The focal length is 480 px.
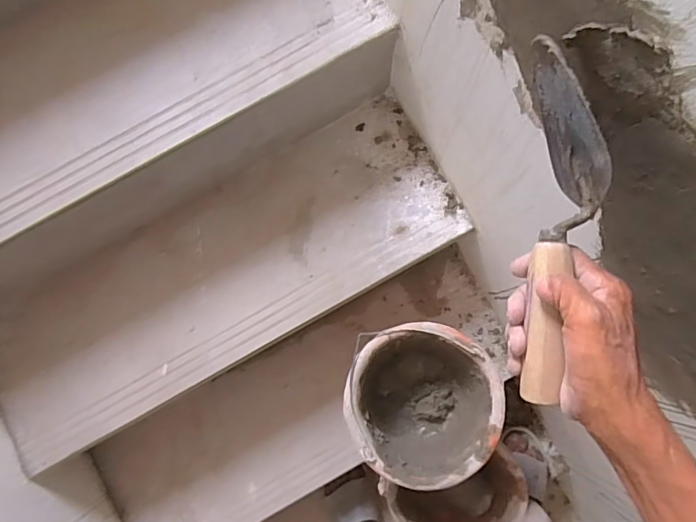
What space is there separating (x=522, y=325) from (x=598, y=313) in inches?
2.54

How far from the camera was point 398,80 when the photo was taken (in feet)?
2.52

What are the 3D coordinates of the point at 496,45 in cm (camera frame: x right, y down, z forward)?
(14.8, -21.5, 47.8)

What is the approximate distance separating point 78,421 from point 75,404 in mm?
27

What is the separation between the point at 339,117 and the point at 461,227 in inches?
11.14

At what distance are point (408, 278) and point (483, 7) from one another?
0.57 meters

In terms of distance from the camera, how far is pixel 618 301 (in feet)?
1.11

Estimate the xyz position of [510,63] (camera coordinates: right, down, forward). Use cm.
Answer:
(16.1, -19.5, 47.4)

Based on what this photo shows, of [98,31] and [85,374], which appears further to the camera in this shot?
[85,374]

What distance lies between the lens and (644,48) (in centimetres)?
31.7

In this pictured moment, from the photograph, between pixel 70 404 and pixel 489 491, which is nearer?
pixel 70 404

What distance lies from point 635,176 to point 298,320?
0.54 metres

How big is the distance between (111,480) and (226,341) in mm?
410

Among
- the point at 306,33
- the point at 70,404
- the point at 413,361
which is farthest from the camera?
the point at 413,361

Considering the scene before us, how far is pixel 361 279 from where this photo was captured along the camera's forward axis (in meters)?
0.80

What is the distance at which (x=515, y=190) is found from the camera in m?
0.61

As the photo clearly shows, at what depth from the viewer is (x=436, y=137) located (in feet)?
2.47

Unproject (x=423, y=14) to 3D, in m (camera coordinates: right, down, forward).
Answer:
(0.092, -0.300, 0.584)

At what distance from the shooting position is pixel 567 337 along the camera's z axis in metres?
0.34

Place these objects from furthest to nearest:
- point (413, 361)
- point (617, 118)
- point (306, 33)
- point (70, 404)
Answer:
point (413, 361) → point (70, 404) → point (306, 33) → point (617, 118)

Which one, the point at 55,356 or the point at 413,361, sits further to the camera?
the point at 413,361

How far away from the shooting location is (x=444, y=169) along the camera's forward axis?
79.2cm

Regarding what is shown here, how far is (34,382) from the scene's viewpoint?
30.25 inches
